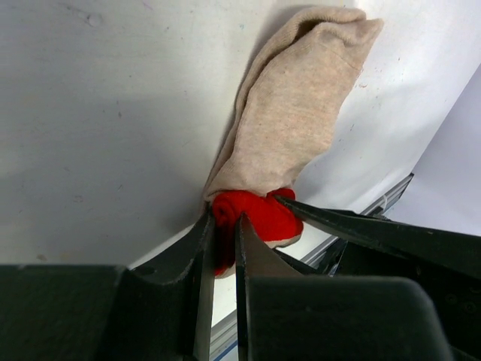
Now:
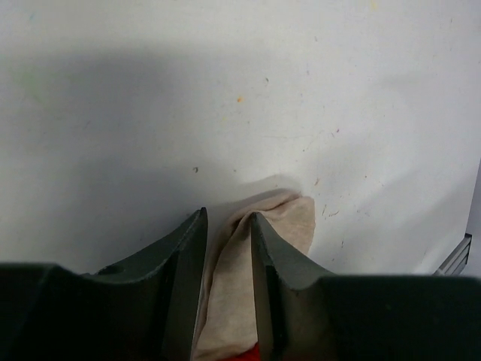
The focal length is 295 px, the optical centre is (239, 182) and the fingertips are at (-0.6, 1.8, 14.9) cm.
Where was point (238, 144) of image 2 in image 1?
out of view
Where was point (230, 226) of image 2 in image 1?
[297, 25]
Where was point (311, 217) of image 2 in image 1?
[361, 59]
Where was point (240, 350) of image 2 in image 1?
[256, 194]
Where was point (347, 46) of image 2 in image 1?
out of view
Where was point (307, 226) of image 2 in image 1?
[352, 68]
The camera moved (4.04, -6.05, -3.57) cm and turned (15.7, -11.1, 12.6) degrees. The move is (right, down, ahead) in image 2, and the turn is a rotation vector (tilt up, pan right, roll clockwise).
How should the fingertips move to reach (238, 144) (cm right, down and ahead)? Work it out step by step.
In image 1: out of view, so can't triangulate
Estimated depth ≈ 16.0 cm
Right of the camera = (x - centre x) · depth / focal length = (238 - 239) · 16.0 / 295 = -0.1 cm
Down from the camera = (y - centre y) · depth / focal length = (144 - 182) · 16.0 / 295 = -2.1 cm
Offset = (right, down, depth) - fingertips = (-0.1, -2.1, 16.0) - (-0.6, 1.8, 14.9) = (0.5, -3.9, 1.1) cm
If I closed now, would that point be between the fingertips? no
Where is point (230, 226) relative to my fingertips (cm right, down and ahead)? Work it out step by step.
In image 1: (297, 25)
Lens distortion: small
Corrected for the turn = (297, 25) rotated by (-15.7, 11.1, -12.6) degrees = (324, 99)
Shift in y = 99 - 226 = -127 px
Pixels from centre = 99 - 182 = -83 px
Depth = (focal length · move down - pixels from centre · move ahead) / shift = (295 · (-6.05) - (-83) · (-3.57)) / (-127) = (-1784.75 - 296.31) / (-127) = -2081.06 / (-127) = 16.4 cm
Right of the camera = (x - centre x) · depth / focal length = (230 - 239) · 16.4 / 295 = -0.5 cm
Down from the camera = (y - centre y) · depth / focal length = (226 - 182) · 16.4 / 295 = 2.4 cm
Offset = (right, down, depth) - fingertips = (-0.5, 2.4, 16.4) - (-0.6, 1.8, 14.9) = (0.1, 0.6, 1.5) cm
If I closed now, would that point be between the fingertips? maybe
